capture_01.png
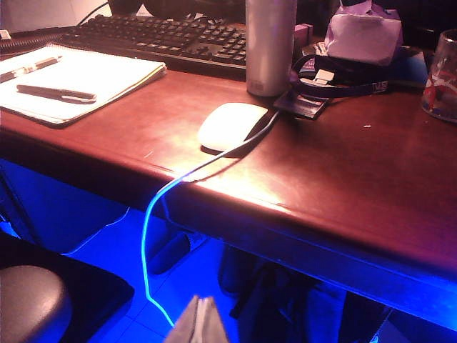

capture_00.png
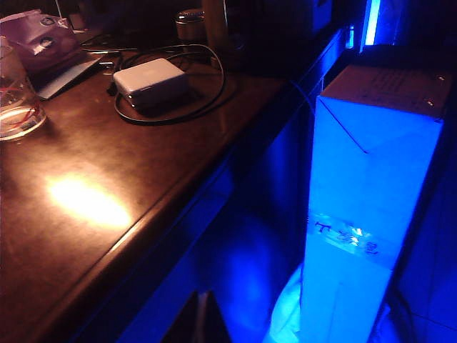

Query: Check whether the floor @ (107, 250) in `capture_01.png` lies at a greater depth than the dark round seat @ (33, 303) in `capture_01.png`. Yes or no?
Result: yes
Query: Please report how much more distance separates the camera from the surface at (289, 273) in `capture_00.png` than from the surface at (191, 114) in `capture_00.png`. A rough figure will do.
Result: 632 mm
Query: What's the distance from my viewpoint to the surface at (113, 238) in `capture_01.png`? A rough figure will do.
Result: 1337 mm
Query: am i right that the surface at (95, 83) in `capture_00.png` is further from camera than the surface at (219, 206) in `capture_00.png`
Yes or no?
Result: yes
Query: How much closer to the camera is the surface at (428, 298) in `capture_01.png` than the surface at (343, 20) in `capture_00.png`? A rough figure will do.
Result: 390 mm
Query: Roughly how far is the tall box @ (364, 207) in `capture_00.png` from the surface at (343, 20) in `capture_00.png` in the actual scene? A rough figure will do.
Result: 429 mm
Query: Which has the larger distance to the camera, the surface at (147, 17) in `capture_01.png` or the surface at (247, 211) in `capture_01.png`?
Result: the surface at (147, 17) in `capture_01.png`
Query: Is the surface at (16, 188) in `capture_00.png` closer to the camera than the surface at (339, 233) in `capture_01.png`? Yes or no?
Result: no
